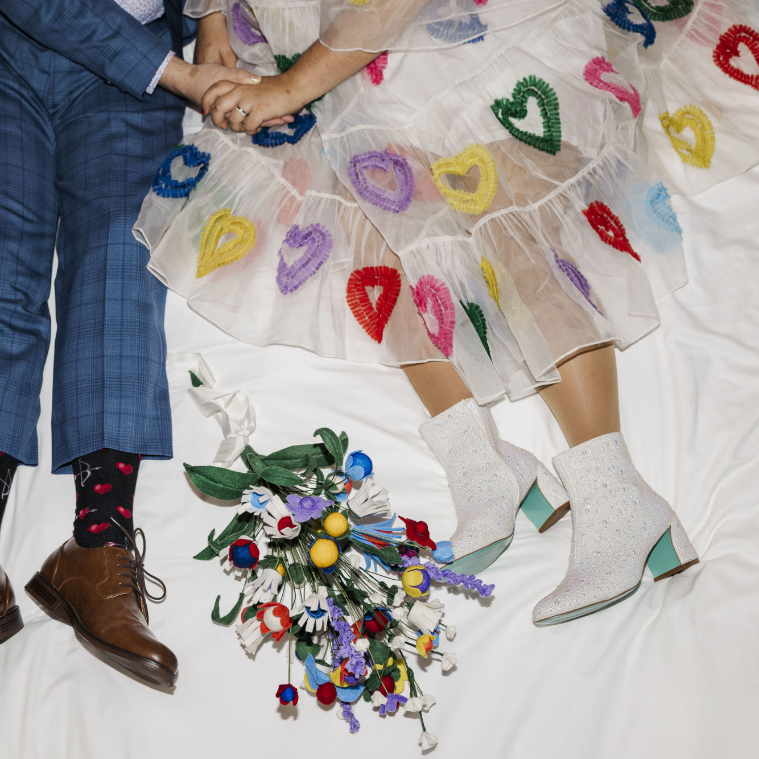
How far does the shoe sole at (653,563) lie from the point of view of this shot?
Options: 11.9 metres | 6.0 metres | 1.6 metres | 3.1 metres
1.6 metres
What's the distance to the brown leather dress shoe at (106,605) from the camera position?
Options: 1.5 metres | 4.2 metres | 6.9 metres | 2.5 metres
1.5 metres
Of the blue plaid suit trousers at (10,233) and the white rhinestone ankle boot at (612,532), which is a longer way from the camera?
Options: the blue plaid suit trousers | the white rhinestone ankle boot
the blue plaid suit trousers
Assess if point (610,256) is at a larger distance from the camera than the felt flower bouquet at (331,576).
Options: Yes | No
Yes
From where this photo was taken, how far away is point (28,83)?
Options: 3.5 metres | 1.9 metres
1.9 metres
